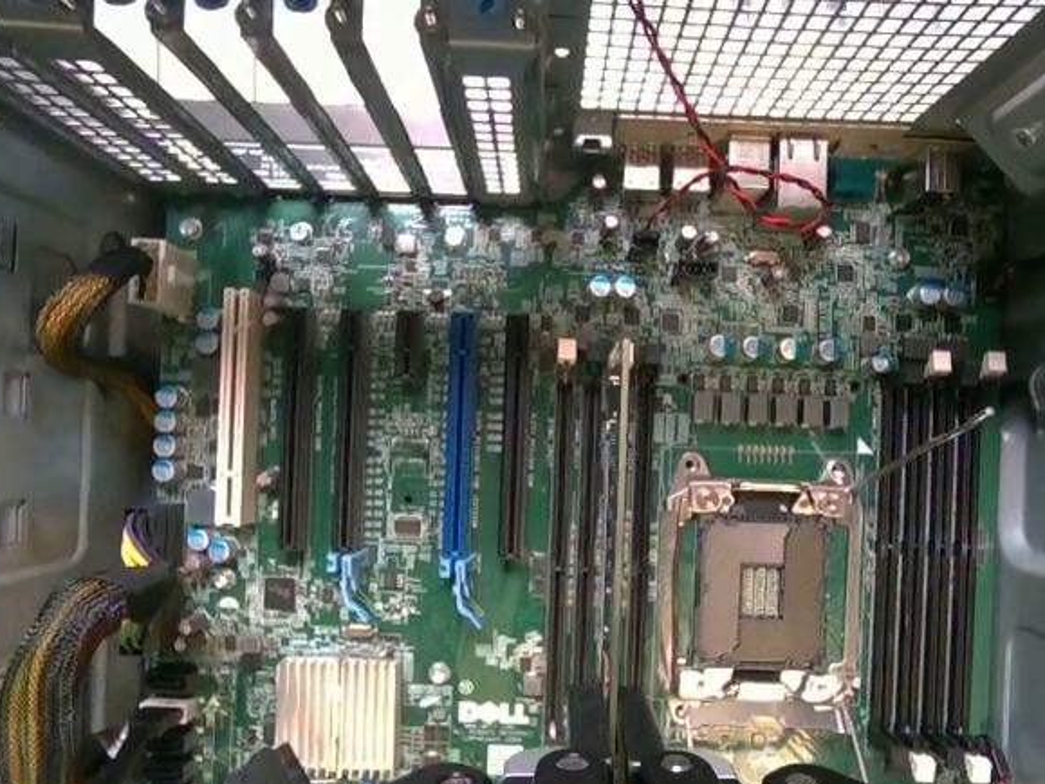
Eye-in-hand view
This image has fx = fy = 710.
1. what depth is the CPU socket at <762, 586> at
27.1 cm from the camera.
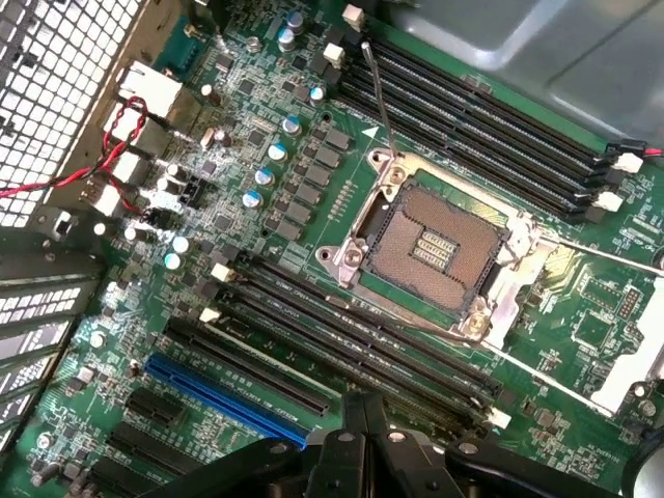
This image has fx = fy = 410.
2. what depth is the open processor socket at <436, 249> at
20.7 cm from the camera.
